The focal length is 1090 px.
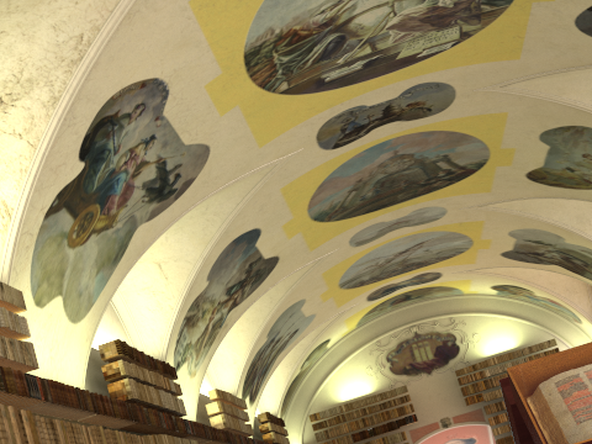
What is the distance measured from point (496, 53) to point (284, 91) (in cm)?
343

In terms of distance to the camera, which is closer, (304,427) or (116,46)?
(116,46)

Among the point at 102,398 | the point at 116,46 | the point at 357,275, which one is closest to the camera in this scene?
the point at 116,46

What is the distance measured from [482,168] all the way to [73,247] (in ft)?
36.4

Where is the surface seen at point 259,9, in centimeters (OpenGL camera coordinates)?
(-44, 254, -1328)

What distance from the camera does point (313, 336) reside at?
112 ft

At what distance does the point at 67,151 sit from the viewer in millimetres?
12613

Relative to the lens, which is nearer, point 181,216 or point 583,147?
point 181,216

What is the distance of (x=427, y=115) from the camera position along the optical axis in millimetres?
19203

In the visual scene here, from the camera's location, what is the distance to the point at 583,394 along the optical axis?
6.22 meters

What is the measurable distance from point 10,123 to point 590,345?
24.4 feet

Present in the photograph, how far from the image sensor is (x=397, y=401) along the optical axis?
3599 cm

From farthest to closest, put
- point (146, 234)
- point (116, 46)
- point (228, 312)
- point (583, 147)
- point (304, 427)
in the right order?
point (304, 427) → point (228, 312) → point (583, 147) → point (146, 234) → point (116, 46)

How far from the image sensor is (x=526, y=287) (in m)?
35.1

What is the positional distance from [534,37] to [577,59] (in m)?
1.11

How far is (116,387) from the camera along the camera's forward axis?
1594 centimetres

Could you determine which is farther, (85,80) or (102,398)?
(102,398)

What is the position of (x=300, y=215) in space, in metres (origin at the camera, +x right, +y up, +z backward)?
(0.08, 0.13, -21.86)

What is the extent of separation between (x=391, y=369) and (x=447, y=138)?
57.9 feet

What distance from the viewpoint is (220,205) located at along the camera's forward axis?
740 inches

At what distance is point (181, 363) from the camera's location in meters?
21.4

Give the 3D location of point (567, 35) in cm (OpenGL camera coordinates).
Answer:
(393, 269, -1627)

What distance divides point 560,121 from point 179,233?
23.2ft
